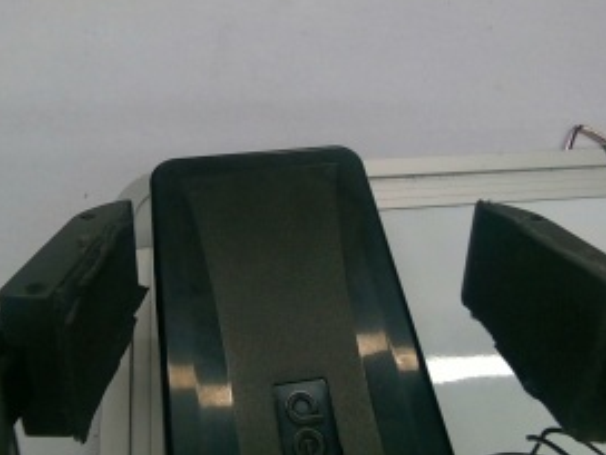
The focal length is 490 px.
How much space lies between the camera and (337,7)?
0.205 metres

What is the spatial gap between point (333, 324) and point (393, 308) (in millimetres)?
13

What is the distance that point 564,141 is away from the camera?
0.181m

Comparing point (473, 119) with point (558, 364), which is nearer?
point (558, 364)

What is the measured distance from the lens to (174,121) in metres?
0.163

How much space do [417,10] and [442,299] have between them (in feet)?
0.442

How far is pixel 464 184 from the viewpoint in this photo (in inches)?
5.93

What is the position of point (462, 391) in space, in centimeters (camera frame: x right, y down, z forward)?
(3.9, 4.1, 12.6)

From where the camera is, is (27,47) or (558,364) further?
(27,47)

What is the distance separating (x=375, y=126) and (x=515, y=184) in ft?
0.162

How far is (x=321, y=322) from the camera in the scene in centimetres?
9.4

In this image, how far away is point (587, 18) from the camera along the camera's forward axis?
221 millimetres

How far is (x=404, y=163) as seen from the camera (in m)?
0.150

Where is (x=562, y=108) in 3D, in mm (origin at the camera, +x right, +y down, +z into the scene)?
(96, -45, 190)

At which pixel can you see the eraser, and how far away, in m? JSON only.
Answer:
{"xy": [286, 335], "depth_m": 0.092}

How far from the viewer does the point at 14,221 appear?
0.136 meters

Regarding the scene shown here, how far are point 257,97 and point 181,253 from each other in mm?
97

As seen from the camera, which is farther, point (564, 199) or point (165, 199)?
point (564, 199)
